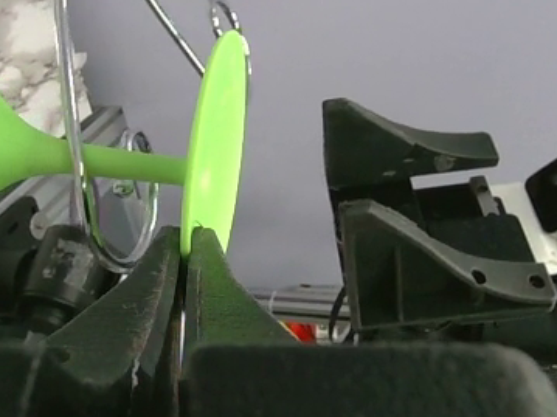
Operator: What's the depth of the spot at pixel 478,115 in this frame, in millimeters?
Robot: I'd say 667 millimeters.
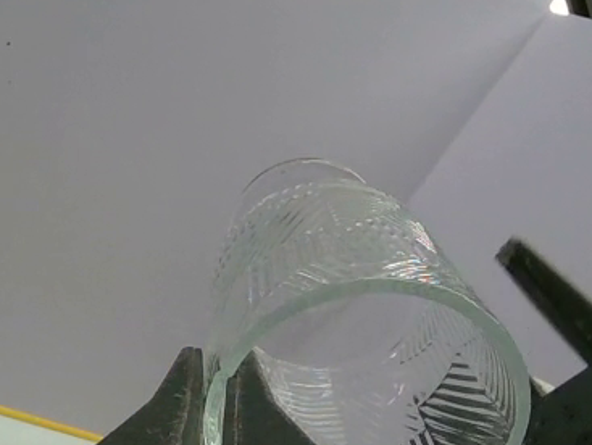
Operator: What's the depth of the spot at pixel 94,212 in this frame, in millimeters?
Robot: I'd say 631 millimeters.
